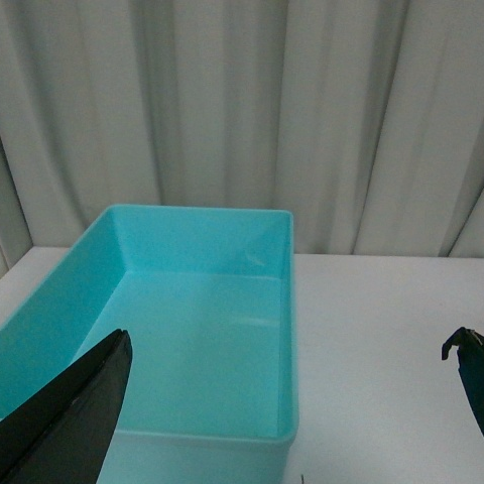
In the tool frame, what's the up/down move from the current aim to the turquoise bin at <30, 344>? Round it.
18 cm down in the wrist view.
Give me the side offset to the turquoise bin at <30, 344>, measured from the fingertips. Round it.
Best guess: 20 cm to the left.
what's the forward distance to the turquoise bin at <30, 344> from the fingertips along the gripper's pointing direction
Round it.
Approximately 19 cm.
